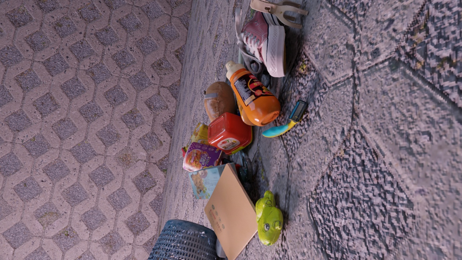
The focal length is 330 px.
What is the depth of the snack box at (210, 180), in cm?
82.9
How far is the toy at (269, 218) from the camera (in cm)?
56.9
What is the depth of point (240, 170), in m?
0.82
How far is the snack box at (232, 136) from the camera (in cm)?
77.9
